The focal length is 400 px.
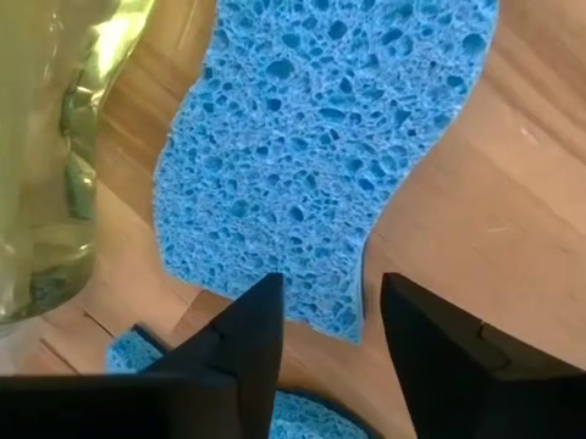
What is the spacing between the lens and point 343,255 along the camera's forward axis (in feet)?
0.337

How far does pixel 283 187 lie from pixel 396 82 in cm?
3.6

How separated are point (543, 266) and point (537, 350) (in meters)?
0.041

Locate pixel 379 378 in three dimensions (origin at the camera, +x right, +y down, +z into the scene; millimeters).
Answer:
(27, 49, 121)

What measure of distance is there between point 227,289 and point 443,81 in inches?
3.29

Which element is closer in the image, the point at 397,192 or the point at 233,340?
the point at 233,340

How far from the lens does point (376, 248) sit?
11.1cm

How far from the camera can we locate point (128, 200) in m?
0.141

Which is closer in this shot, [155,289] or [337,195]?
[337,195]

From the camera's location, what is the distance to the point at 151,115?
12.9cm

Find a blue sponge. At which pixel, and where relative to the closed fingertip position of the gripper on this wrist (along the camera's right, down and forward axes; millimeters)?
(318,160), offset (-7, -33, -13)

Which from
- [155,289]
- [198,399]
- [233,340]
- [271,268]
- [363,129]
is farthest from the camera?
[155,289]

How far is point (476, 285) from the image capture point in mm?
104

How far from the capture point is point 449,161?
9.9cm

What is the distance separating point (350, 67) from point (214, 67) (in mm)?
35

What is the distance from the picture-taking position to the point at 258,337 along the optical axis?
0.070 metres

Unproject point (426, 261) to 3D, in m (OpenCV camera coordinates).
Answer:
(0.037, 0.012, 0.107)

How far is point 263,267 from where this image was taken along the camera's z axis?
0.114 m
